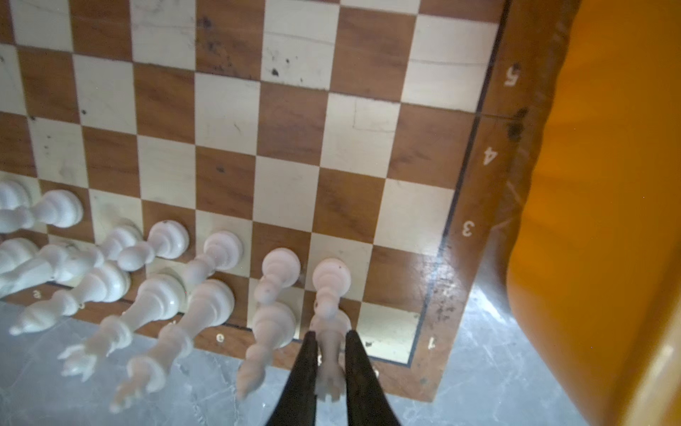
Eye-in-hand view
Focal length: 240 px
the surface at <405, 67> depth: 8.1 centimeters
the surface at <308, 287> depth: 10.5 centimeters
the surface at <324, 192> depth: 9.4 centimeters
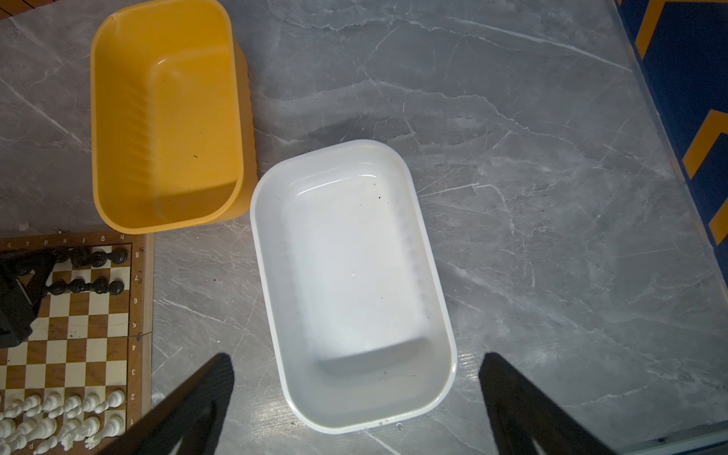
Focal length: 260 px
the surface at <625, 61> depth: 31.2 centimeters
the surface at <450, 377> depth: 22.6 centimeters
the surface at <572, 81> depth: 31.4 centimeters
